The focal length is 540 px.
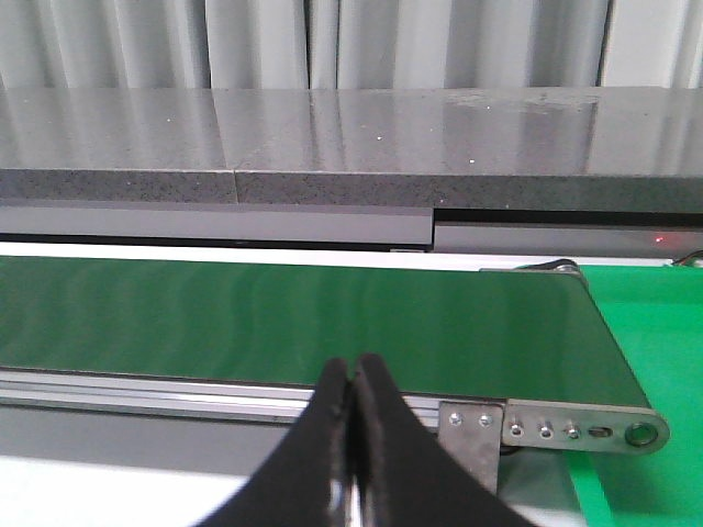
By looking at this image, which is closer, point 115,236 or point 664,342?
point 664,342

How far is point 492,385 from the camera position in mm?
299

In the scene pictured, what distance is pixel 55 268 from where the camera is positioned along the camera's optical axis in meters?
0.444

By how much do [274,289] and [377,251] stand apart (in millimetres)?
251

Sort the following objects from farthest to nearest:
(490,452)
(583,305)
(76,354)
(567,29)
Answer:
1. (567,29)
2. (583,305)
3. (76,354)
4. (490,452)

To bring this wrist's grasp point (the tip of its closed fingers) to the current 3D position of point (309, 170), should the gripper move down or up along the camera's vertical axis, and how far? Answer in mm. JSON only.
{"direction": "up", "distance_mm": 120}

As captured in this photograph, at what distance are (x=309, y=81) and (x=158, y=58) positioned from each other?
35.6cm

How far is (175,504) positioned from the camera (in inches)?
12.61

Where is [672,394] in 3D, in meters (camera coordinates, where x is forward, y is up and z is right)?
(0.390, -0.103, 0.232)

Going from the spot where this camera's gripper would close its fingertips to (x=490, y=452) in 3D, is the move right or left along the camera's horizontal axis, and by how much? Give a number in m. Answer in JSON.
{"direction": "right", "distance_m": 0.075}

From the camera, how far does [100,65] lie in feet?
4.211

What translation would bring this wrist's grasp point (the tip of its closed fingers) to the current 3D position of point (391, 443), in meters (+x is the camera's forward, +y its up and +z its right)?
(-0.037, 0.004, 0.003)

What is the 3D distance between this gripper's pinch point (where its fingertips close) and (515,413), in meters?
0.198

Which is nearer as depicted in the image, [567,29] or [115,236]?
[115,236]

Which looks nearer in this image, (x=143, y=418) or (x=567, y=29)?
(x=143, y=418)

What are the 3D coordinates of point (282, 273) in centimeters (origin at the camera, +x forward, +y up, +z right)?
(42.6, -1.8, -5.1)

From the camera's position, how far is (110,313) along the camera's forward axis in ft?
1.241

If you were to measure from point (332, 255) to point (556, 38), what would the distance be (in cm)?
84.3

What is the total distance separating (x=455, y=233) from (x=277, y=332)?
0.322 metres

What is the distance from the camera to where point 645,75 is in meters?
1.078

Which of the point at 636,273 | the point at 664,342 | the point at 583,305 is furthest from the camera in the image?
the point at 636,273

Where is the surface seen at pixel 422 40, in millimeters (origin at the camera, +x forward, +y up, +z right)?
(1182, 458, 162)

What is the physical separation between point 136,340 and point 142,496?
93 millimetres

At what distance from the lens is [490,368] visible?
314 millimetres

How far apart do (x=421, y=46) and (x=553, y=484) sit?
1.043 metres

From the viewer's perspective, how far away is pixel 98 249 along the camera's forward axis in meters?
0.636

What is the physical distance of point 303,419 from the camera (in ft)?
0.284
